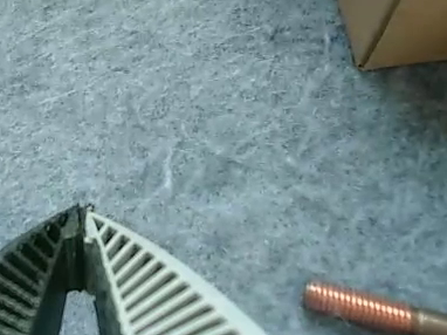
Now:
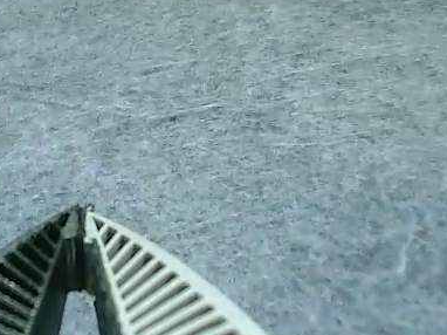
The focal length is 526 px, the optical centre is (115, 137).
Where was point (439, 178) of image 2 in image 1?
[187, 88]
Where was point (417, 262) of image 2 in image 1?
[182, 172]
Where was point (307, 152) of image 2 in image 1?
[70, 101]
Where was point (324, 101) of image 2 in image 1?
[77, 46]
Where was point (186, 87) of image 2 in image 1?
out of view
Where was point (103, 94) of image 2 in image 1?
out of view
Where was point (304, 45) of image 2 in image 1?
out of view
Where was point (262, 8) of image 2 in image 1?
out of view
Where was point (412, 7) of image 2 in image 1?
out of view
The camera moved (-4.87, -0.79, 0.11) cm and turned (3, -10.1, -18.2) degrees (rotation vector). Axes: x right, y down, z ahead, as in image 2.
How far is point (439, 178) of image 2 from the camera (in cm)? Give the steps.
Match in image 1: (187, 88)
Lens distortion: small
With the camera's turn undone = (187, 88) rotated by (-3, 10.1, 18.2) degrees = (291, 155)
Disparity in x = 291 - 439 = -148 px
Pixels from centre = 291 - 115 = 176 px
Depth = (focal length * move right - pixels from centre * move ahead) / disparity = (526 * (-4.87) - 176 * 0.11) / (-148) = (-2561.62 - 19.36) / (-148) = -2580.98 / (-148) = 17.4 cm
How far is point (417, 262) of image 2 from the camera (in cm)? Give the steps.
Match in image 1: (182, 172)
Lens distortion: small
With the camera's turn undone = (182, 172) rotated by (-3, 10.1, 18.2) degrees = (259, 236)
Disparity in x = 259 - 417 = -158 px
Pixels from centre = 259 - 115 = 144 px
Depth = (focal length * move right - pixels from centre * move ahead) / disparity = (526 * (-4.87) - 144 * 0.11) / (-158) = (-2561.62 - 15.84) / (-158) = -2577.46 / (-158) = 16.3 cm
